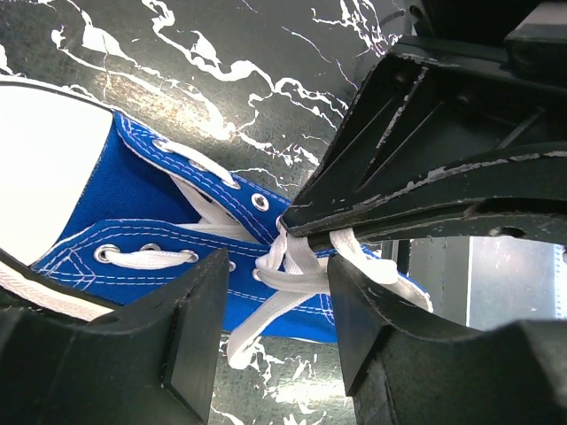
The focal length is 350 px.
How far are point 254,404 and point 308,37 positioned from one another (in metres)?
0.28

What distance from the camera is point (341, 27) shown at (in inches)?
12.09

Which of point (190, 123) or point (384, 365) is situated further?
point (190, 123)

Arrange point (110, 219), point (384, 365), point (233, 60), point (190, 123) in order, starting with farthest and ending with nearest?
point (233, 60), point (190, 123), point (110, 219), point (384, 365)

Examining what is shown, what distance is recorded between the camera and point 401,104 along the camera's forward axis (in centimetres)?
11.9

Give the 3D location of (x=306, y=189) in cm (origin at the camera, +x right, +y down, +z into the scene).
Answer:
(0.9, -1.1, 14.2)

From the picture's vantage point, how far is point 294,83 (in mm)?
265

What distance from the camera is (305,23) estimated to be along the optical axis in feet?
0.92

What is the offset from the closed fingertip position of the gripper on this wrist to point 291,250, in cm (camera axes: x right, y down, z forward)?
(0.5, -0.5, -0.3)

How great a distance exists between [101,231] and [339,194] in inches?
3.67

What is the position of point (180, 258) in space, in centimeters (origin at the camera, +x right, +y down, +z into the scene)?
(-4.6, 1.9, 15.3)

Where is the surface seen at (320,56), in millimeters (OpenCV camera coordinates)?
(30, -133, 286)

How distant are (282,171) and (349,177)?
12.4 cm

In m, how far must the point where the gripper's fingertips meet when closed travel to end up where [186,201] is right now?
0.05

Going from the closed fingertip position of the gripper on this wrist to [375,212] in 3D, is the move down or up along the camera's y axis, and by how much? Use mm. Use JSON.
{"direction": "up", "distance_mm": 21}

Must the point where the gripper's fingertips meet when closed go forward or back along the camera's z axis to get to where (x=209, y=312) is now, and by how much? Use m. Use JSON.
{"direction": "back", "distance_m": 0.042}

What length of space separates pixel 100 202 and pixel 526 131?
14.5cm

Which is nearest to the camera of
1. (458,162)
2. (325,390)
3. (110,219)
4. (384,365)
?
(384,365)

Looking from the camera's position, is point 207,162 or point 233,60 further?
point 233,60

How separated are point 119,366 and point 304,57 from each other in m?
0.27

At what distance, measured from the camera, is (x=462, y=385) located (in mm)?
45

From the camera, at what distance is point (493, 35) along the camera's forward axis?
0.11 metres

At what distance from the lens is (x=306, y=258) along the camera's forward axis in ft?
0.47

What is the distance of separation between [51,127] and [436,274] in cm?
35.4

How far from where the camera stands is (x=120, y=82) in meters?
0.19

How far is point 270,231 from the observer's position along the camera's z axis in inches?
6.32

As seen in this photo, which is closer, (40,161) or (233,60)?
(40,161)
